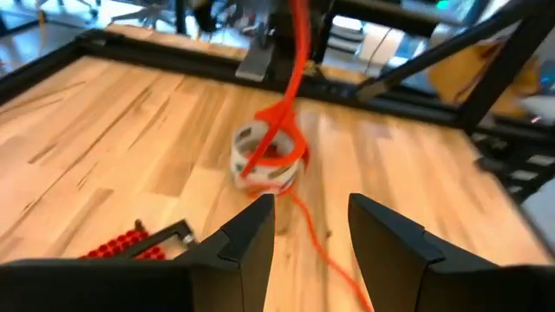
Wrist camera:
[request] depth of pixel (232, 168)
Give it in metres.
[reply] It's roughly 0.32 metres from the lens.
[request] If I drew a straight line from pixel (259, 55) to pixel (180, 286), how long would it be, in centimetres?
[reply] I get 59 centimetres.
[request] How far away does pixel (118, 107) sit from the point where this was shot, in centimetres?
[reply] Its depth is about 41 centimetres.
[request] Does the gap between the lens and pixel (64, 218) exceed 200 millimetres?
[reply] Yes
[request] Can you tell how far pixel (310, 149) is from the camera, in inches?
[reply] I'd estimate 16 inches.
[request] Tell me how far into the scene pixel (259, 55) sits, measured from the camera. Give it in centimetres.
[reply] 58 centimetres, roughly.
